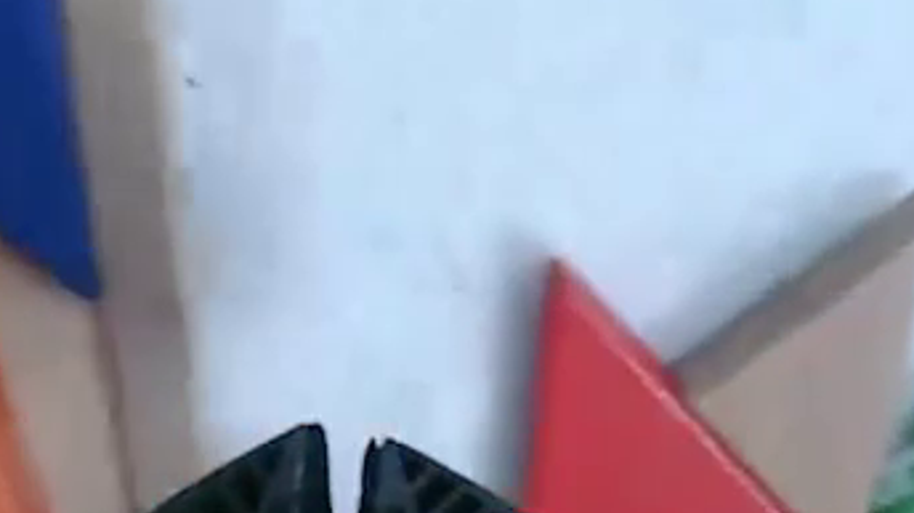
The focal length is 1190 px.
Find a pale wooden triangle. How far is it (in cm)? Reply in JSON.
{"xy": [798, 381], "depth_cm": 13.9}
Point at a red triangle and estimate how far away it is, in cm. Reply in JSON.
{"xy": [639, 487], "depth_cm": 14.4}
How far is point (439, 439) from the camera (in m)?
0.154
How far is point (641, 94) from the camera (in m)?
0.134
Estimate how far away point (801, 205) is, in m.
0.139
